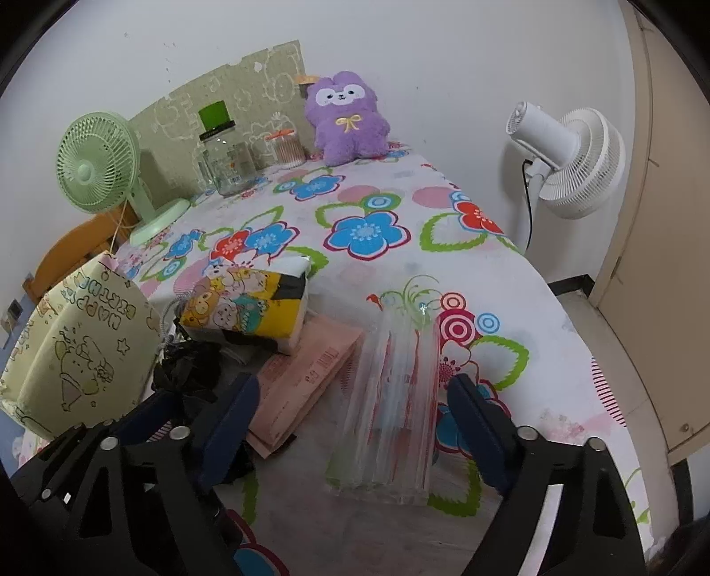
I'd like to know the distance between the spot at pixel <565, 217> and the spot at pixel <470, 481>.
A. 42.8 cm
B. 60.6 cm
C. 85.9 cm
B
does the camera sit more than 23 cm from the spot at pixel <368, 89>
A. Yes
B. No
A
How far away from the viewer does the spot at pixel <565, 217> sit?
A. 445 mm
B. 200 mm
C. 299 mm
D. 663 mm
A
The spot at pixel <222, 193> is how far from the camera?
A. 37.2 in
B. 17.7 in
B
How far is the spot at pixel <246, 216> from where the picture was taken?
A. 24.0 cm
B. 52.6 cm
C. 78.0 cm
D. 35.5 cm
D
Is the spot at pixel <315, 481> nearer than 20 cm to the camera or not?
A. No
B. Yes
B
